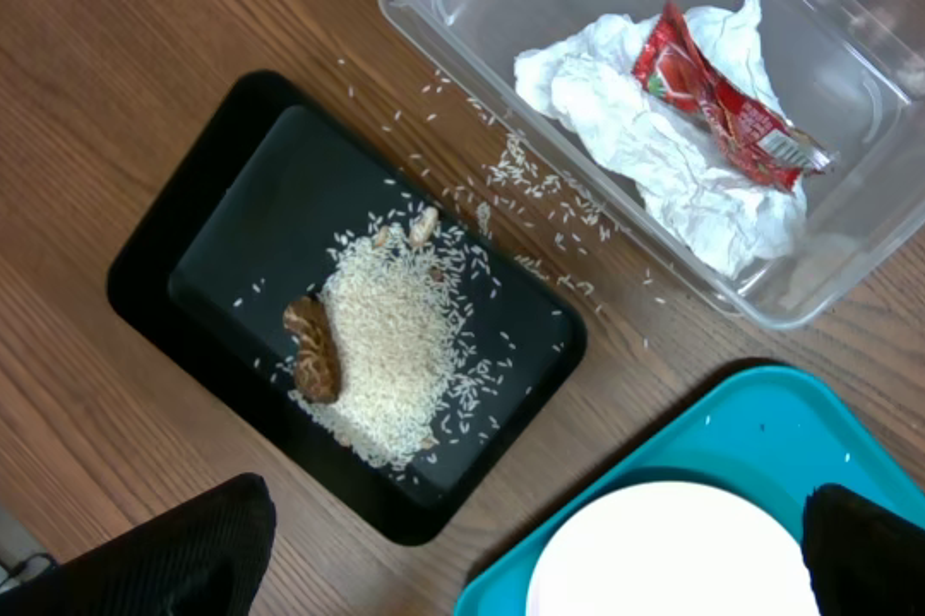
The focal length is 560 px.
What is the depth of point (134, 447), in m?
0.398
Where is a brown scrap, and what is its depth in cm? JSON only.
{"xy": [317, 373], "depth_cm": 36.2}
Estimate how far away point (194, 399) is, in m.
0.392
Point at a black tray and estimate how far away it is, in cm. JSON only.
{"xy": [278, 185], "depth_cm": 37.5}
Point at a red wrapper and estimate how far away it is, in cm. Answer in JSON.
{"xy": [766, 146], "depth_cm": 30.1}
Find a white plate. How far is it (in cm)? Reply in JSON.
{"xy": [670, 548], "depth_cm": 36.1}
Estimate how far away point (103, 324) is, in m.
0.395
